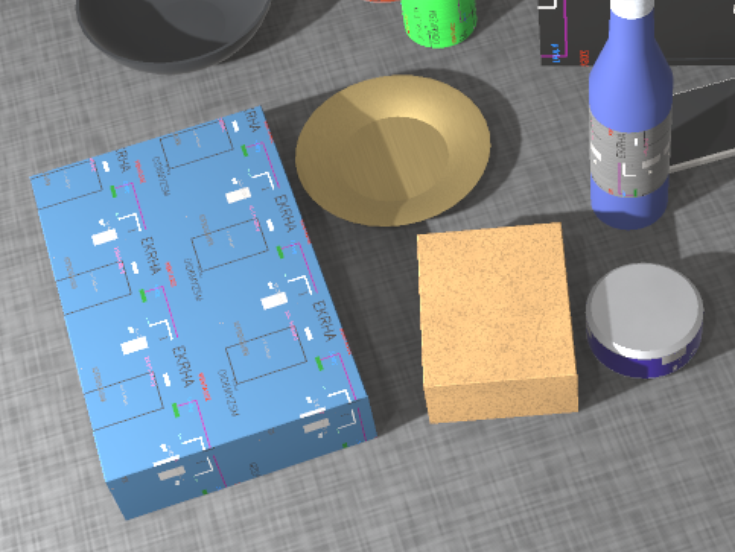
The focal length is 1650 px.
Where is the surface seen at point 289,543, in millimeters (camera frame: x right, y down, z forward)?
(-54, 187, 1148)

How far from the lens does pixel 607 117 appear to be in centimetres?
117.4

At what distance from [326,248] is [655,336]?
0.277 metres

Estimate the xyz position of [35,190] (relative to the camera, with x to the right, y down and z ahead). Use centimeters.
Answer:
(-25.7, -6.6, 128.9)

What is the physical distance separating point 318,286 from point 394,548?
0.658 feet

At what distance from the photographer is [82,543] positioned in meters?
1.168

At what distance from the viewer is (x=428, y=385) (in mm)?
1149

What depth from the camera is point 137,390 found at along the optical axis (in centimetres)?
116.8

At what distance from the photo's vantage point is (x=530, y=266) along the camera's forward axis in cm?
119.8

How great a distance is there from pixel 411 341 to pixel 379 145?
193mm

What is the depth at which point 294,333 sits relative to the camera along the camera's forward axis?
1180 mm

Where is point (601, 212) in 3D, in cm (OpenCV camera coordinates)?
(18.1, -4.9, 126.9)

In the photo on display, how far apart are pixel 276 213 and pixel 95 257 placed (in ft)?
0.457

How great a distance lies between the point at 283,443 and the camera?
1.157m

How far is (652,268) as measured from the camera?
47.41 inches

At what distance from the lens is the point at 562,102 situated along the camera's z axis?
1.354 m
